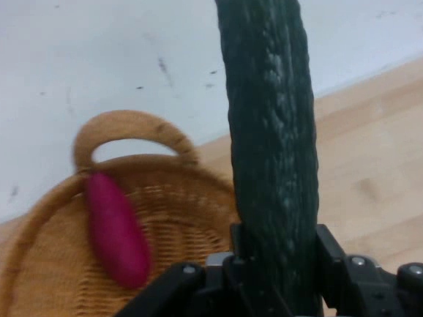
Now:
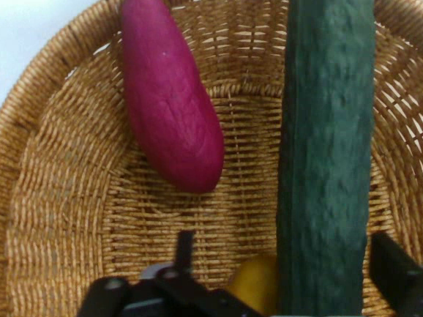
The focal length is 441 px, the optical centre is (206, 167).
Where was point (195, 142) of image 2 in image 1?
[123, 261]
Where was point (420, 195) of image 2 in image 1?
hidden
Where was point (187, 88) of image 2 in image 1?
[119, 230]
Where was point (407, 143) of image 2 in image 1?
hidden
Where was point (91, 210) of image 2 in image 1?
[65, 291]
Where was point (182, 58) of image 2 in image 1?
[118, 212]
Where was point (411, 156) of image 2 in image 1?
hidden
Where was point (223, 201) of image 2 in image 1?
hidden
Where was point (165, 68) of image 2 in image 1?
[106, 218]
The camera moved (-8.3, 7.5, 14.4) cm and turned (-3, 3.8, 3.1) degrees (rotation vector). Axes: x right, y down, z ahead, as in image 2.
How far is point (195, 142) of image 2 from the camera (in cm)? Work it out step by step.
Match in image 1: (123, 261)
Lens distortion: small
Without the rotation = (123, 261) rotated by (3, -3.8, -3.1) degrees = (98, 243)
Parallax in y = 243 − 142 = 101 px
Pixels from centre = 243 − 167 = 76 px
Depth = (focal length × move down − pixels from centre × move ahead) ÷ parallax = (441 × 7.5 − 76 × 14.4) ÷ 101 = (3307.5 − 1094.4) ÷ 101 = 2213.1 ÷ 101 = 21.9 cm
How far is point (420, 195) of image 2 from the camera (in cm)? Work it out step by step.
Match in image 1: hidden, so can't triangulate
Depth by eye ≈ 25.0 cm
